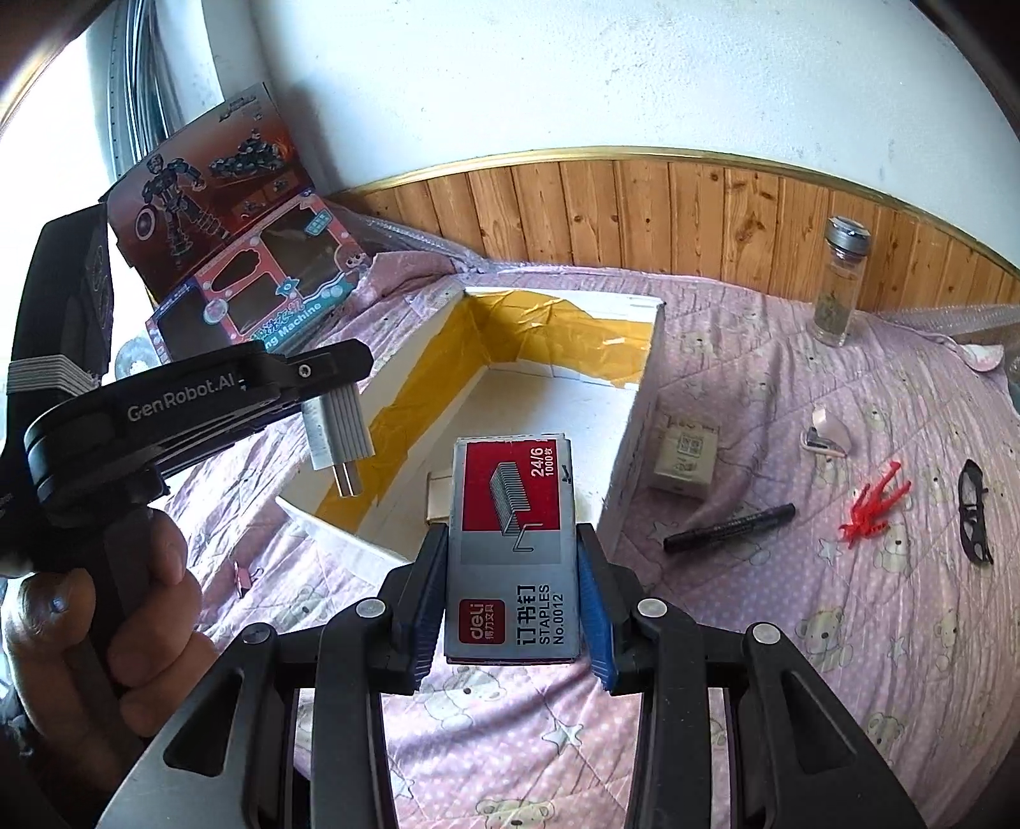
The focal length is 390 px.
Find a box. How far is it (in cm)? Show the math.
Position in the image: (511, 565)
Opposite edges: (449, 550), (576, 548)
Span in pixels = √((576 - 449)² + (550 - 548)²) = 127 px
Actual span ≈ 3.6 cm
Distance = focal length · actual span / span in pixels = 390 · 3.6 / 127 = 11.1 cm
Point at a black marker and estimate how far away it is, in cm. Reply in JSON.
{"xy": [773, 516], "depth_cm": 27.6}
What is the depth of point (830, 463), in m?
0.30
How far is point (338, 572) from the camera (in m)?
0.34
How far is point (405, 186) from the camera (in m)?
0.67
